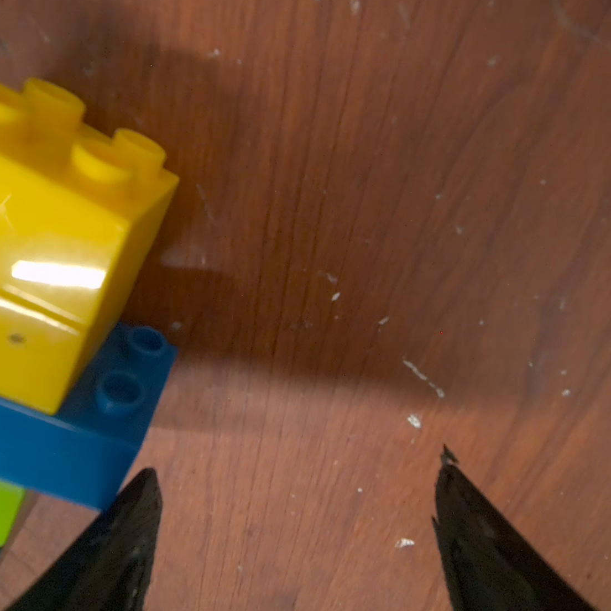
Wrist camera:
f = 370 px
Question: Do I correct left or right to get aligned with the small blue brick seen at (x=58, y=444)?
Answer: left

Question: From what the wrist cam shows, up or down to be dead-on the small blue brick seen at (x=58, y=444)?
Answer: up

